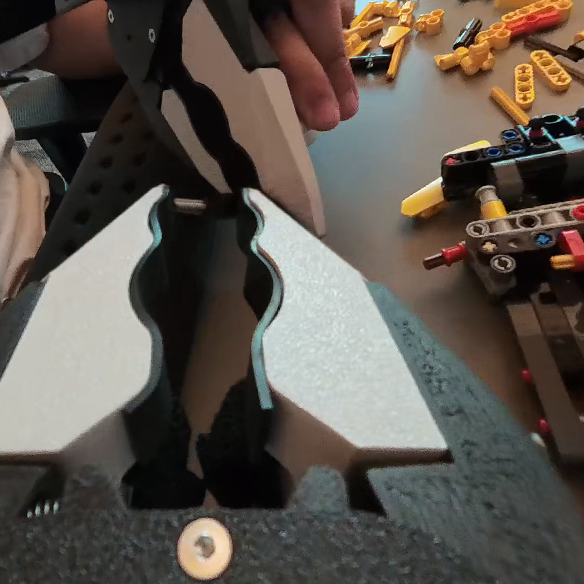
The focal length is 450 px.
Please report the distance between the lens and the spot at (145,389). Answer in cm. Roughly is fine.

7

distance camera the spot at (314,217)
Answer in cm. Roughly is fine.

17

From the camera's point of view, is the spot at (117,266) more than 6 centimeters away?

Yes.

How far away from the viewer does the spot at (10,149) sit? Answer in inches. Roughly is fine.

12

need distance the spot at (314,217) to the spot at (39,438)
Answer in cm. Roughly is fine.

12

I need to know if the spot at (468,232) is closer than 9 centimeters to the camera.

No.

